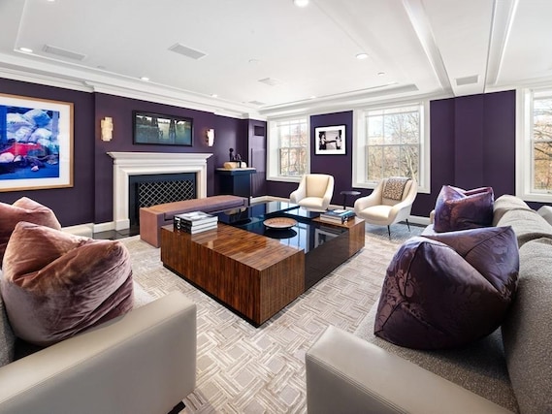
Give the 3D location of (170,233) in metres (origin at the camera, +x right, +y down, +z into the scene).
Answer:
(-1.07, 0.27, 2.89)

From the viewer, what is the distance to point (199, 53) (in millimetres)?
3484

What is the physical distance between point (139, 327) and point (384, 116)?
577 centimetres

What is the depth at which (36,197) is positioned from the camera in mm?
4260

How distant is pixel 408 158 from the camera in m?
5.33

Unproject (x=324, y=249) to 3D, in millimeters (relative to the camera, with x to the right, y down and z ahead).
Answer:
(470, 409, 2659)

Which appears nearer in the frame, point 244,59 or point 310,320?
point 310,320

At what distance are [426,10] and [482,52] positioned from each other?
1.15 m

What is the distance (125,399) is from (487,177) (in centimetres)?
542

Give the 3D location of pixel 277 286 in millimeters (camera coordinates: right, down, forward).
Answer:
(18, 604, 2118)

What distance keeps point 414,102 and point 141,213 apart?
16.6 ft

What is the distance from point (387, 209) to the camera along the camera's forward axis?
4.12 metres

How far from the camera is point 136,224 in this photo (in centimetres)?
514

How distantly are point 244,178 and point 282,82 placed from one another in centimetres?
275

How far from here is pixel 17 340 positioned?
108 centimetres

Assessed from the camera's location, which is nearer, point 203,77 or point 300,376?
point 300,376

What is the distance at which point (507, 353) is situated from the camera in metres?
0.85

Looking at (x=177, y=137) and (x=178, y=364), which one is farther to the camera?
(x=177, y=137)

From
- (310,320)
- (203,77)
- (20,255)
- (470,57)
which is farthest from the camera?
(203,77)

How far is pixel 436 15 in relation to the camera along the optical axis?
2205 mm

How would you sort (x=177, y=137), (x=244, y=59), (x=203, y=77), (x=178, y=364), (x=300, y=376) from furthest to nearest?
(x=177, y=137) → (x=203, y=77) → (x=244, y=59) → (x=300, y=376) → (x=178, y=364)

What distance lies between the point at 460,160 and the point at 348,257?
9.82ft

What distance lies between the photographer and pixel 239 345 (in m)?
1.86
